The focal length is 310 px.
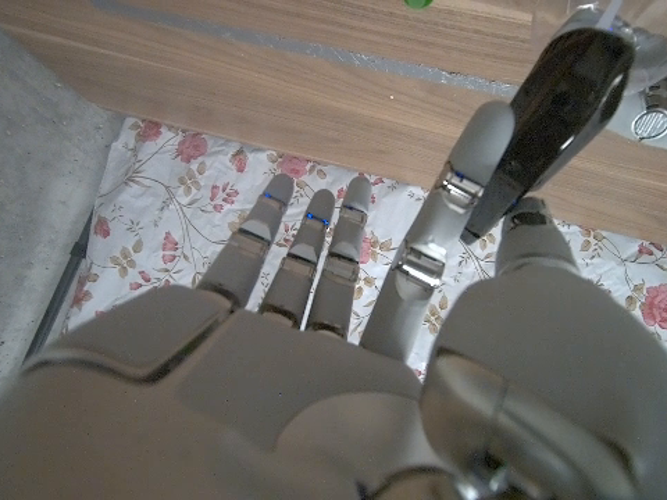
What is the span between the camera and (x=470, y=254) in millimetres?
571

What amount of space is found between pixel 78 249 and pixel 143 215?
138 mm

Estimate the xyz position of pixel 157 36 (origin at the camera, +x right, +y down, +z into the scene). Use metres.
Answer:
(-0.218, -0.246, 0.412)

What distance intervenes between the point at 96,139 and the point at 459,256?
0.76 m

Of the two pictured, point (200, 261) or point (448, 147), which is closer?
point (448, 147)

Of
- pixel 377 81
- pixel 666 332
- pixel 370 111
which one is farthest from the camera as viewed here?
pixel 666 332

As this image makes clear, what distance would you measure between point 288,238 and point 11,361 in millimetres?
542

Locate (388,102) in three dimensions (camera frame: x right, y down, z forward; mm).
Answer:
(72, -177, 402)

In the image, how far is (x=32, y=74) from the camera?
546 mm

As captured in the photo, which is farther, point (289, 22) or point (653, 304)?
point (653, 304)

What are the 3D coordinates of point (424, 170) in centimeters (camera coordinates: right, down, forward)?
(15.9, -12.7, 53.0)

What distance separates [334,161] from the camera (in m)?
0.59

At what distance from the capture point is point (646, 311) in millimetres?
526

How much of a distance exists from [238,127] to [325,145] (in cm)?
15.9

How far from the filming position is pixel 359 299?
574mm

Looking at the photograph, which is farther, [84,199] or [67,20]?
[84,199]

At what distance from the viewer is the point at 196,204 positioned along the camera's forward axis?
0.62 metres

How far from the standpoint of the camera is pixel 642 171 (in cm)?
38.5

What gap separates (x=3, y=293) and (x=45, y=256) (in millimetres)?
82

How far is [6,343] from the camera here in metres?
0.59

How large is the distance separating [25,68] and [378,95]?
0.57 meters

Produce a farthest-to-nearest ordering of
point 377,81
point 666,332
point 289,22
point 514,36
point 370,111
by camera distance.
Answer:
point 666,332
point 370,111
point 377,81
point 289,22
point 514,36

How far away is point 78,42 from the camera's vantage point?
0.47m
